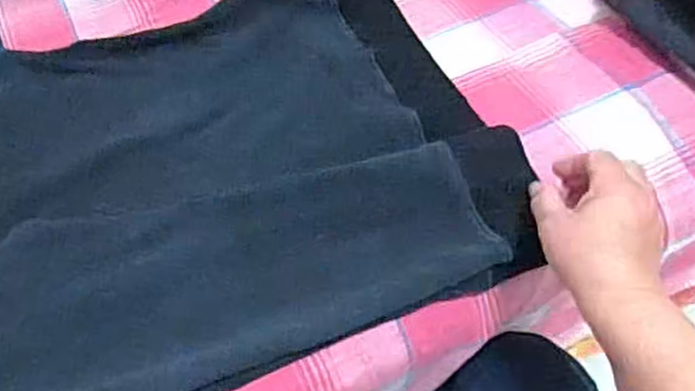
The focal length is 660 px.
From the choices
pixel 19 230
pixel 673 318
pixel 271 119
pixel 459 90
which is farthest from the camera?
pixel 459 90

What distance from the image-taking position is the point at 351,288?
0.50 meters

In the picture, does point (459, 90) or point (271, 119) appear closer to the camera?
point (271, 119)

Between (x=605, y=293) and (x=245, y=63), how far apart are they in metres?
0.35

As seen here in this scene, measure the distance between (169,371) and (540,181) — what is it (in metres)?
0.31

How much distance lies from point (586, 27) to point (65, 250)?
0.53 metres

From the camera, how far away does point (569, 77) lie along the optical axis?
0.65 metres

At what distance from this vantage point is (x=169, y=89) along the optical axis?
58.5 centimetres

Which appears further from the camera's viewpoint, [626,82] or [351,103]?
[626,82]

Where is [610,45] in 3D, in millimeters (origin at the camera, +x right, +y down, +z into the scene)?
(241, -145, 675)

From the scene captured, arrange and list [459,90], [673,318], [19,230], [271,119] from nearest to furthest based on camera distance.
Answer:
[673,318] < [19,230] < [271,119] < [459,90]

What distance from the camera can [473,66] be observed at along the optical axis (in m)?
0.65

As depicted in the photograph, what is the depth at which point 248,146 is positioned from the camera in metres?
0.56

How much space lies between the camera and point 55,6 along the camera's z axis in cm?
65.1

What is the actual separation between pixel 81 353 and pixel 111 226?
0.10 meters

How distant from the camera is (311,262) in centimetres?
51.2

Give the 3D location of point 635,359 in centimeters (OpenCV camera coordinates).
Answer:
(15.3, 8.9, 40.8)

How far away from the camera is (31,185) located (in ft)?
1.71

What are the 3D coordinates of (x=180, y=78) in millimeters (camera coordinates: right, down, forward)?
(-156, -109, 592)

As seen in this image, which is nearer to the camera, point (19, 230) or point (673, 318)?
point (673, 318)

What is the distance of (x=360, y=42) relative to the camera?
0.63 metres

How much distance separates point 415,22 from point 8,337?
0.46 meters

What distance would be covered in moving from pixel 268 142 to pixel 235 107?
50 millimetres
